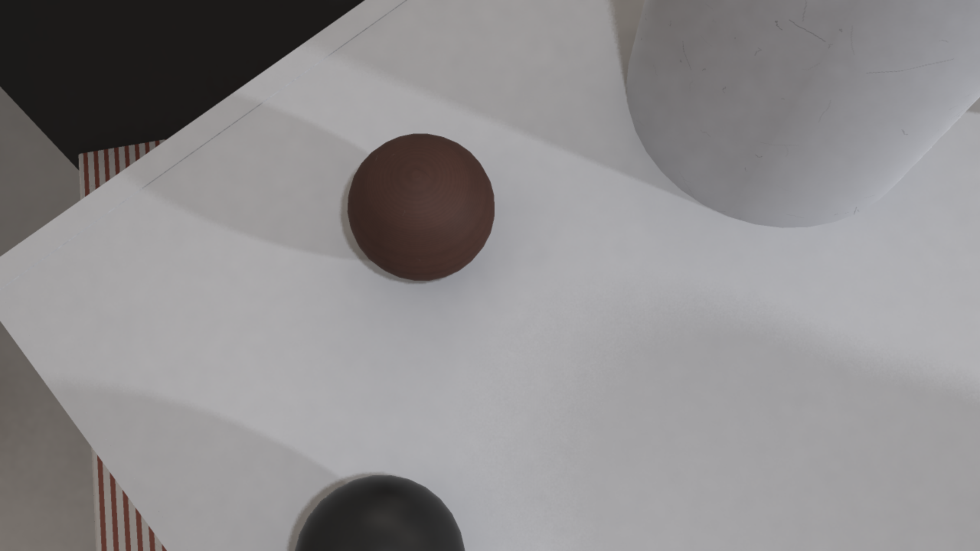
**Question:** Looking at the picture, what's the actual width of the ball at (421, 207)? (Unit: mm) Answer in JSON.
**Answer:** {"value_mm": 38}

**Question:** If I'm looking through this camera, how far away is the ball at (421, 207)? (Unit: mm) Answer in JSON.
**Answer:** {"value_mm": 228}

